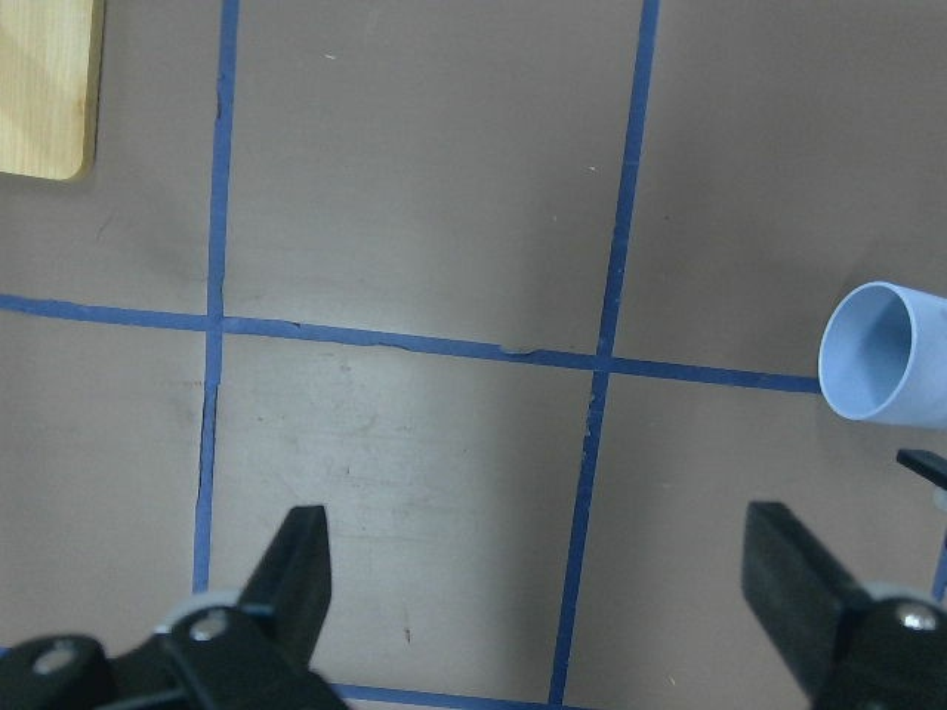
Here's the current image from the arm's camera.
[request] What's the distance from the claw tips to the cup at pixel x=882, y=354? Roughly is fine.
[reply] About 34 cm from the cup at pixel x=882, y=354.
